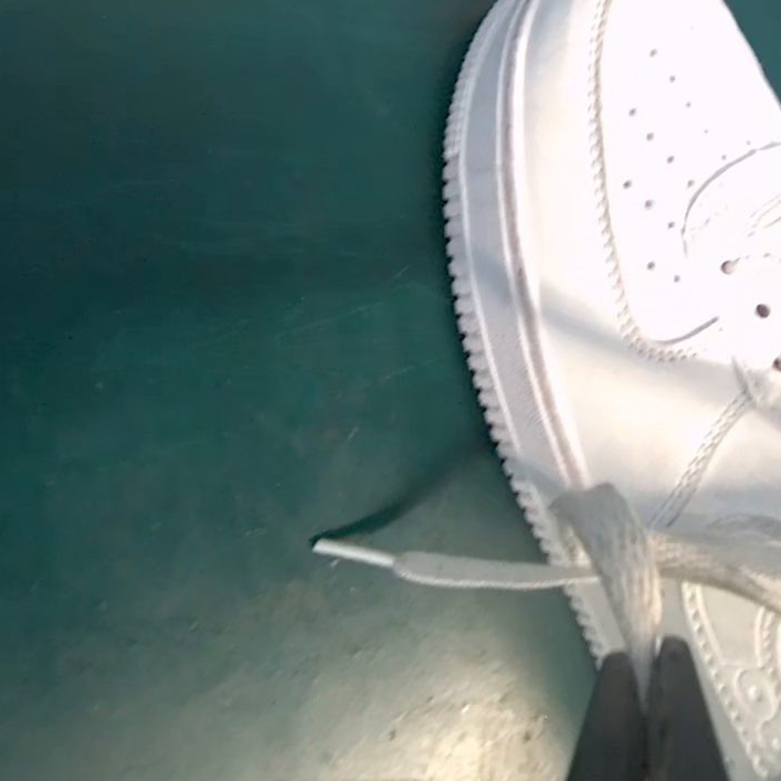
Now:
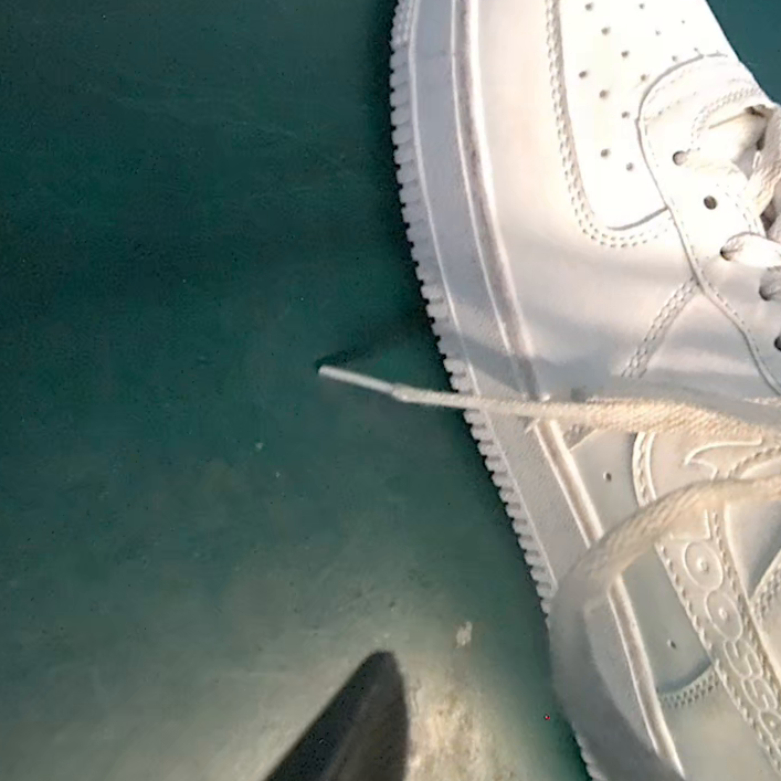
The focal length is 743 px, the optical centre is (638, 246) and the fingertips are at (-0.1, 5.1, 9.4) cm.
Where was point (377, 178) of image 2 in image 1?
[437, 286]
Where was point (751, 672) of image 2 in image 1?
out of view
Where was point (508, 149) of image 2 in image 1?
[554, 265]
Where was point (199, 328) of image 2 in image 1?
[274, 456]
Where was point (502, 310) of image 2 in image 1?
[554, 427]
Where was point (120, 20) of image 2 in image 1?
[189, 169]
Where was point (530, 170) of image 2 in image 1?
[577, 286]
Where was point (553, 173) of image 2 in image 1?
[600, 289]
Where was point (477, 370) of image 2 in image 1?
[537, 489]
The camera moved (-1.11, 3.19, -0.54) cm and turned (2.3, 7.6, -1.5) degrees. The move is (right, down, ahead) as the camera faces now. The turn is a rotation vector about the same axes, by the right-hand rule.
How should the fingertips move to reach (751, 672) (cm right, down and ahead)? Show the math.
Match in image 1: out of view, so can't triangulate
Estimated depth ≈ 17.1 cm
Right of the camera ≈ 2.6 cm
Down from the camera ≈ 9.1 cm
Offset = (right, down, depth) - fingertips = (2.6, 9.1, 17.1) - (-0.1, 5.1, 9.4) = (2.7, 4.0, 7.7) cm
Between the fingers? no
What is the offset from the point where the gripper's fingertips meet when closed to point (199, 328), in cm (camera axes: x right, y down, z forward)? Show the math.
Match in image 1: (274, 456)
Lens distortion: small
Corrected for the turn = (274, 456) rotated by (-2.3, -7.6, 1.5) degrees = (130, 495)
Disparity in y = 495 - 328 = 167 px
Pixels from centre = 495 - 246 = 249 px
Depth = (focal length × move down - pixels from centre × move ahead) / disparity = (743 × 3.19 - 249 × (-0.54)) / 167 = (2370.17 - (-134.46)) / 167 = 2504.63 / 167 = 15.0 cm
Right of the camera ≈ -8.9 cm
Down from the camera ≈ 1.5 cm
Offset = (right, down, depth) - fingertips = (-8.9, 1.5, 15.0) - (-0.1, 5.1, 9.4) = (-8.8, -3.6, 5.6) cm
Between the fingers? no
